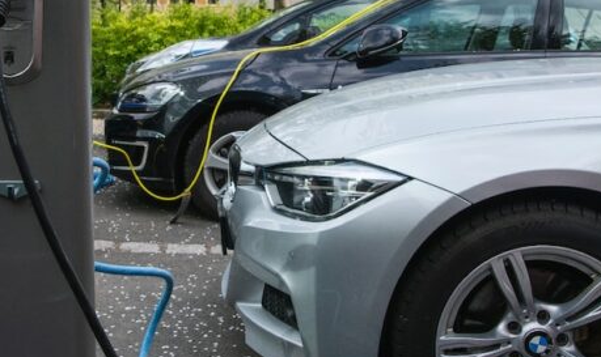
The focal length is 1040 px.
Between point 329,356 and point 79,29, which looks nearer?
point 79,29

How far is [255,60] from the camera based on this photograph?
258 inches

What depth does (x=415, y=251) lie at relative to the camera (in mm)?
2962

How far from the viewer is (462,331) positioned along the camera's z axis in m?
3.05

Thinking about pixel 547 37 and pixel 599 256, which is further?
pixel 547 37

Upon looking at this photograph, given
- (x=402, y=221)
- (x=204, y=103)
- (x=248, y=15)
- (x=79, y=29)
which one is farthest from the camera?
(x=248, y=15)

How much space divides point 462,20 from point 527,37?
410 mm

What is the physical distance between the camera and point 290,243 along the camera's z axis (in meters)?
3.10

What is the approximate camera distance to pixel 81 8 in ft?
6.71

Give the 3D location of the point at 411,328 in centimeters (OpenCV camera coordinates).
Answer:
(32, 43, 296)

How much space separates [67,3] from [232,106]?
4.45 meters

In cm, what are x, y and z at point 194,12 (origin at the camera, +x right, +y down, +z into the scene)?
(-142, -222, 1387)

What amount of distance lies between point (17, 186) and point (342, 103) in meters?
1.84

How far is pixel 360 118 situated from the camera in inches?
133

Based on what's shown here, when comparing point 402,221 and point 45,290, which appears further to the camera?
point 402,221

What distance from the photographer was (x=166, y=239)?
5865mm

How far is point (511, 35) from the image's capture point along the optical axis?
663cm

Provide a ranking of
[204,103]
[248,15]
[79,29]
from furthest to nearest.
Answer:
1. [248,15]
2. [204,103]
3. [79,29]

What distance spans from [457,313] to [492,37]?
12.9 feet

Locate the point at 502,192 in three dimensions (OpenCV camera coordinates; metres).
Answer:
(0.57, 0.04, 2.95)

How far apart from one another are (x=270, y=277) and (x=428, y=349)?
54 centimetres

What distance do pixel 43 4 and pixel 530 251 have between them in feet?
5.25

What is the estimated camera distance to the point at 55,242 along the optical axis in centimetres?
197
